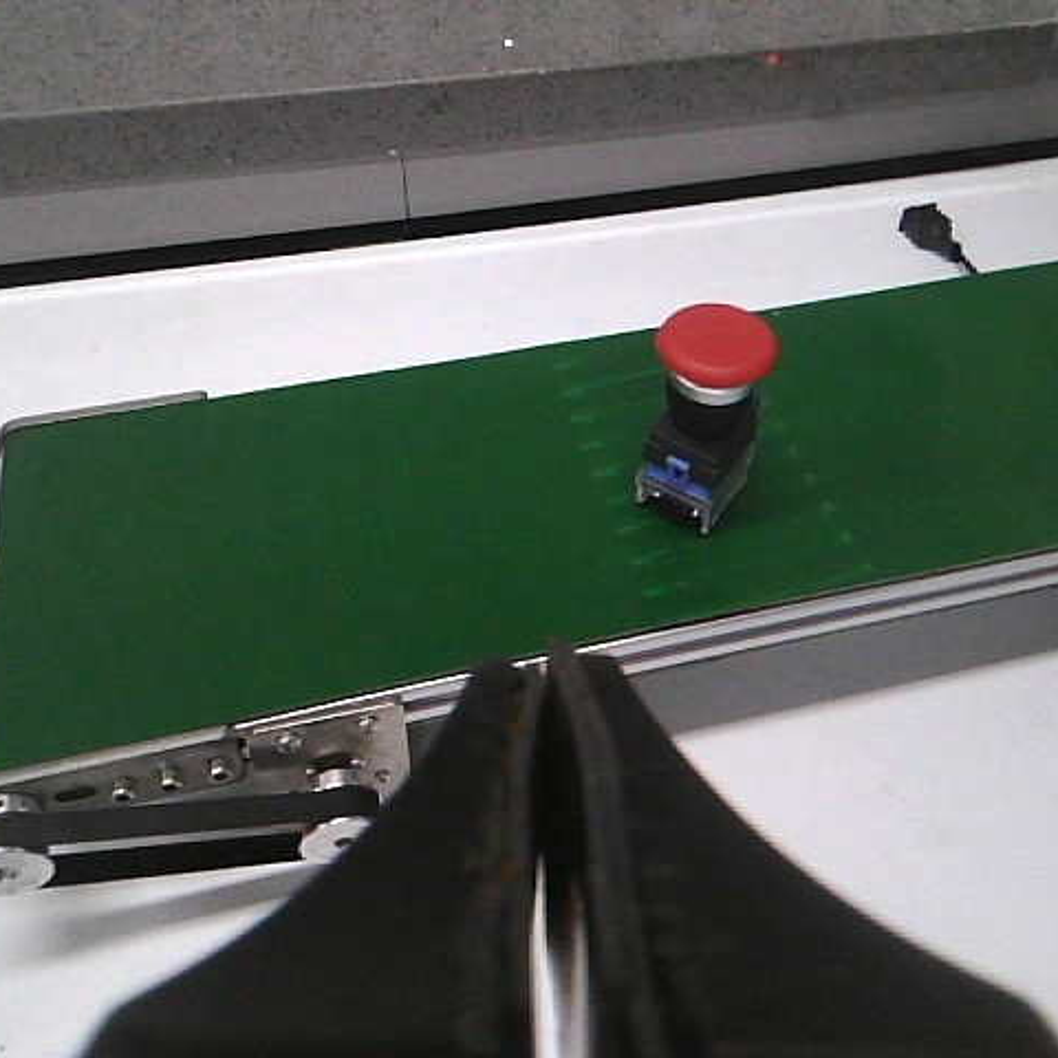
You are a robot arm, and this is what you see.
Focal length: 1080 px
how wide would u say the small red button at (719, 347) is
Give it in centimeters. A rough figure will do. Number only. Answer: 4
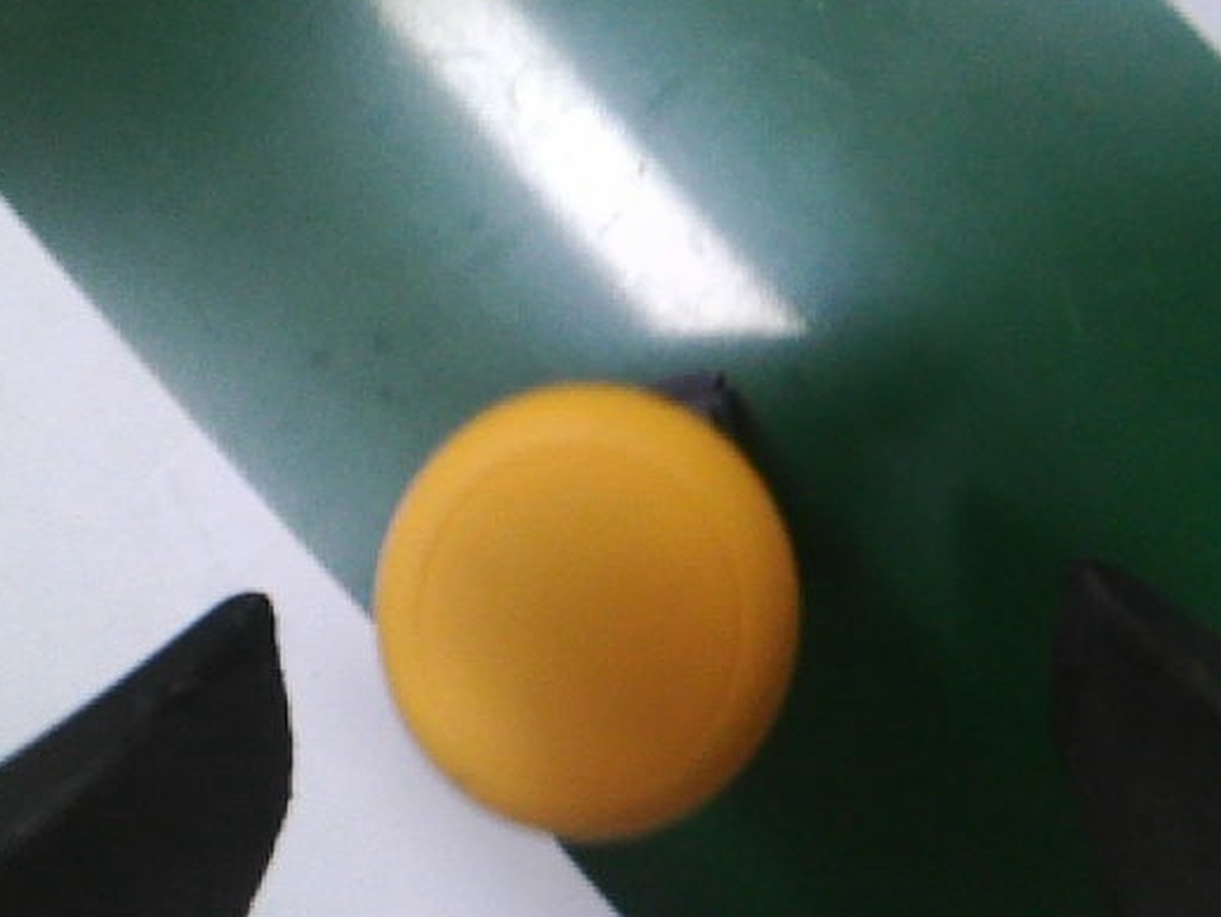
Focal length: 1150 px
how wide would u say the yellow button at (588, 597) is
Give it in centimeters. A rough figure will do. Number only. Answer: 4
